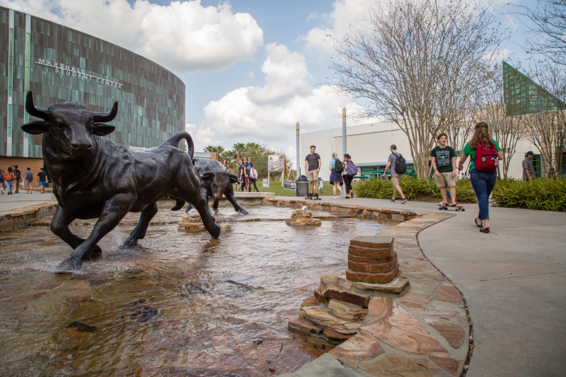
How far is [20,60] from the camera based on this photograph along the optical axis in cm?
3716

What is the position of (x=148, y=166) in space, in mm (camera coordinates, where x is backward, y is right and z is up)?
(-3756, -1461, 243)

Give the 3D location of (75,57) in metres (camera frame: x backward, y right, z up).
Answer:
(-41.72, -25.14, 15.91)

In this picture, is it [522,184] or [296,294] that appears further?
[522,184]

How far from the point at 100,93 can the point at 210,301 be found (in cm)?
4994

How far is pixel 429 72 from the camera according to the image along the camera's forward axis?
12625 mm

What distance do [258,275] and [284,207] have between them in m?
8.25

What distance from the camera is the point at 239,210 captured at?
8602 mm

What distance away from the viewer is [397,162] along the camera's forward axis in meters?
9.95

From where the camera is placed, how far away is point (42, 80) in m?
38.8

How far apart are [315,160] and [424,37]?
19.5 ft

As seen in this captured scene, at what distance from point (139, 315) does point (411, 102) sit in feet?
42.9

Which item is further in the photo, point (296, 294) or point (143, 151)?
point (143, 151)

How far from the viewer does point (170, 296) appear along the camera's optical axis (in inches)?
95.5

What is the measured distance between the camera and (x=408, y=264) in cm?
285

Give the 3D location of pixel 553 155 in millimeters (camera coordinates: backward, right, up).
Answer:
(-24484, 19209, 2370)

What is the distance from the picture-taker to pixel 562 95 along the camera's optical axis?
52.9 ft

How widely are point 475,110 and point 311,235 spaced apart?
14743 millimetres

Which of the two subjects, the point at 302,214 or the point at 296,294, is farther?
the point at 302,214

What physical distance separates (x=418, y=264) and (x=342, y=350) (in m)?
1.63

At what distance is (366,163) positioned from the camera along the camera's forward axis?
39125 mm

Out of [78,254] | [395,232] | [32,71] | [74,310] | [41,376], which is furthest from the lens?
[32,71]

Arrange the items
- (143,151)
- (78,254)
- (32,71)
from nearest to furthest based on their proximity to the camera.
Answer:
(78,254), (143,151), (32,71)
